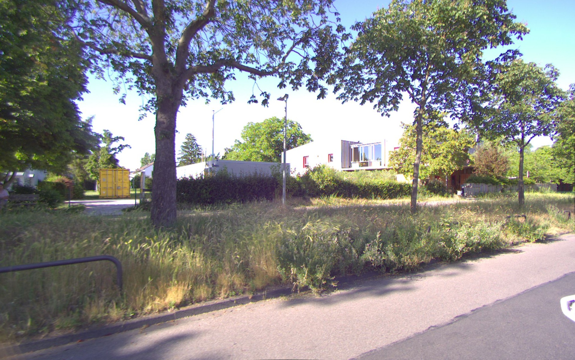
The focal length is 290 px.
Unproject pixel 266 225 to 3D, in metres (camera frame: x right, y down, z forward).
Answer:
(-0.41, 0.75, 5.27)

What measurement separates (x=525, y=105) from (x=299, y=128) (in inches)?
2038

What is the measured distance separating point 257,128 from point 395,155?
3630 centimetres

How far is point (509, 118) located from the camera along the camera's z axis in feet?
46.7

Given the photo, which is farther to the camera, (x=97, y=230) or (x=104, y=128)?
(x=104, y=128)

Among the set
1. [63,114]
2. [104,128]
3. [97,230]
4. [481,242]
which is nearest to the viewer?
[97,230]

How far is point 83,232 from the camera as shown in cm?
524

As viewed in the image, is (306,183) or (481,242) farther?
(306,183)

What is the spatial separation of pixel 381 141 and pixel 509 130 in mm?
25771

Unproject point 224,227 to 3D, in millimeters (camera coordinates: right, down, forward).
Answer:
(-1413, 948, 6415)

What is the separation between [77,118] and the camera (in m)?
14.3

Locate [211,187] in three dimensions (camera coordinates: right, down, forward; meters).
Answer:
(-4.22, 0.28, 15.88)

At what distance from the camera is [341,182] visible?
20610 mm

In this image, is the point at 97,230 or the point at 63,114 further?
the point at 63,114

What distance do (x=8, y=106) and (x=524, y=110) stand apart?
21845 millimetres

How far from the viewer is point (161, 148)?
6.18 metres

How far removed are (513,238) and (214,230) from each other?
27.5ft

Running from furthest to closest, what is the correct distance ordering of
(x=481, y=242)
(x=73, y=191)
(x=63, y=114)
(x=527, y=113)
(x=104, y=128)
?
(x=104, y=128) → (x=73, y=191) → (x=527, y=113) → (x=63, y=114) → (x=481, y=242)

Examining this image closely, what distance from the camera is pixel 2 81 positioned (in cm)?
945

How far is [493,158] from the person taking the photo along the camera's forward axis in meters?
32.7

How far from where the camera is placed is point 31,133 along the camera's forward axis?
13.0 m

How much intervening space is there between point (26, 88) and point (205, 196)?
26.8 feet

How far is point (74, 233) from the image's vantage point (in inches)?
202
